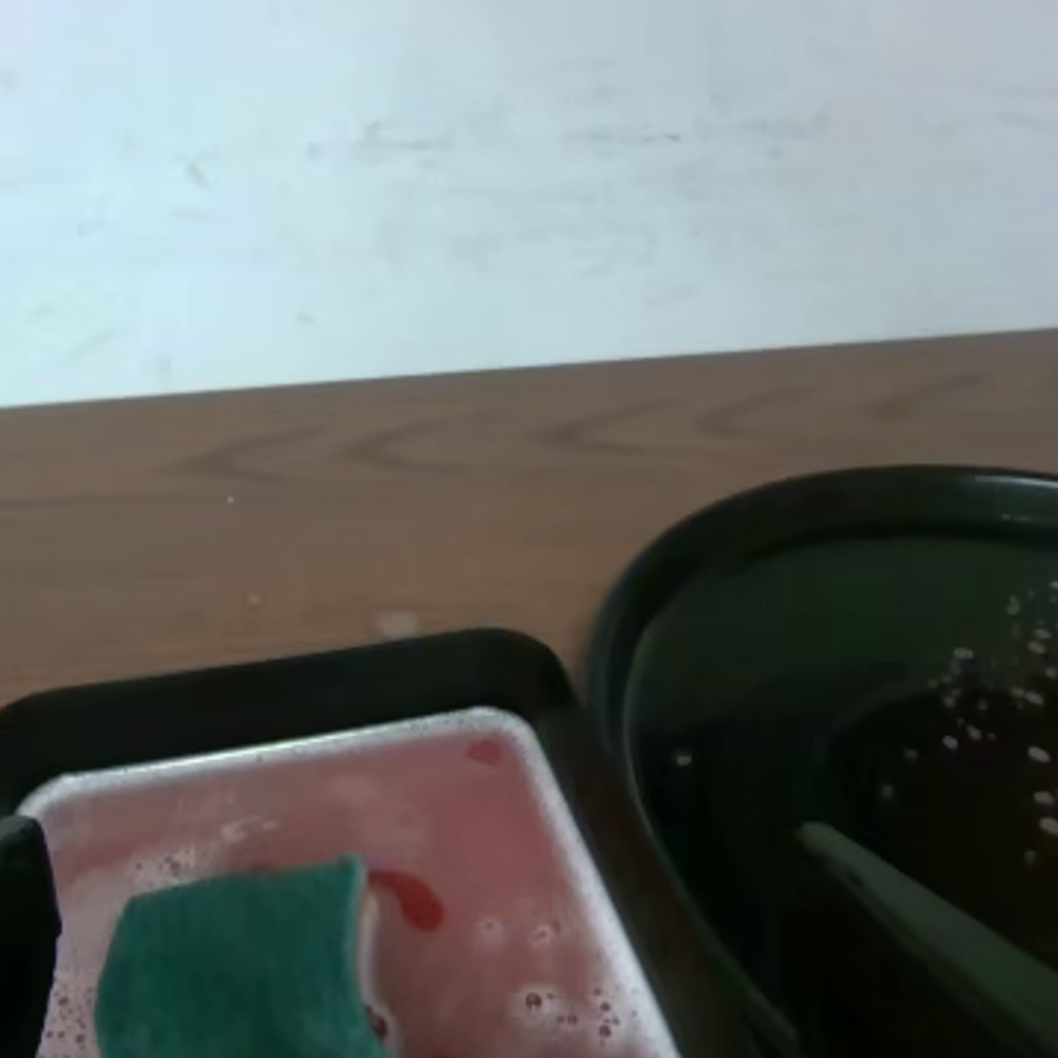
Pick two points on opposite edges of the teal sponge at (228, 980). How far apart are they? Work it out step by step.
Real size ≈ 6.2 cm
Edge pixels: (98, 1001), (355, 961)
Size in pixels = sqrt((355 - 98)^2 + (1001 - 961)^2) = 260 px
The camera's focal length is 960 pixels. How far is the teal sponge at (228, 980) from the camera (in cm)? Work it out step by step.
Depth = focal length * real size / size in pixels = 960 * 6.2 / 260 = 22.9 cm
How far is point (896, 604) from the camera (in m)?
0.394
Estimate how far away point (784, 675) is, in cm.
35.9
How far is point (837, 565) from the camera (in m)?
0.418
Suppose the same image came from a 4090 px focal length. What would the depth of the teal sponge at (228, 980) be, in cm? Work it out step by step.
Depth = focal length * real size / size in pixels = 4090 * 6.2 / 260 = 97.5 cm
